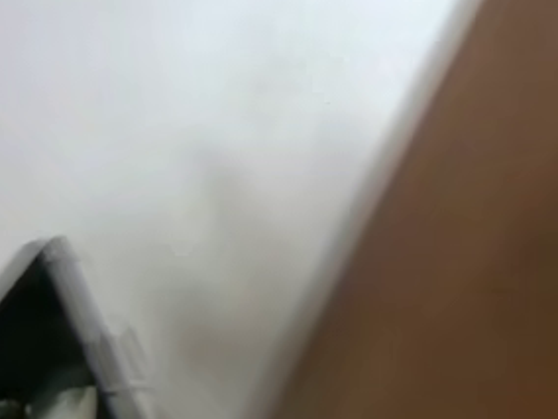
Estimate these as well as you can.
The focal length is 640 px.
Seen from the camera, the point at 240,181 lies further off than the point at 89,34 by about 12.5 cm.
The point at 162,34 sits 40.9 cm from the camera.
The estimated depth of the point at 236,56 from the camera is 43.1 cm.
